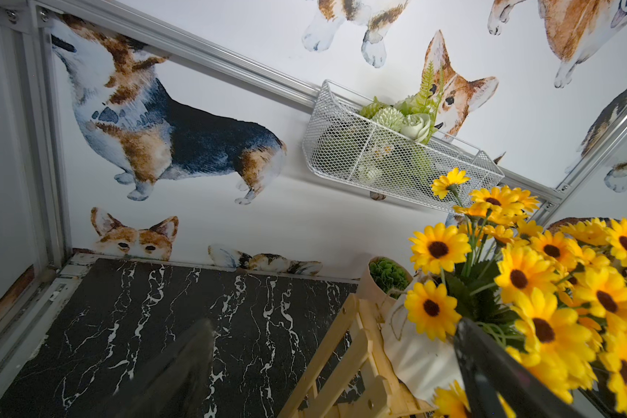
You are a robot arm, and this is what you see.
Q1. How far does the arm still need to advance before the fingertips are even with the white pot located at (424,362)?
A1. 60 mm

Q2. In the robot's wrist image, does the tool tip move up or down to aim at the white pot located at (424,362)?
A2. down

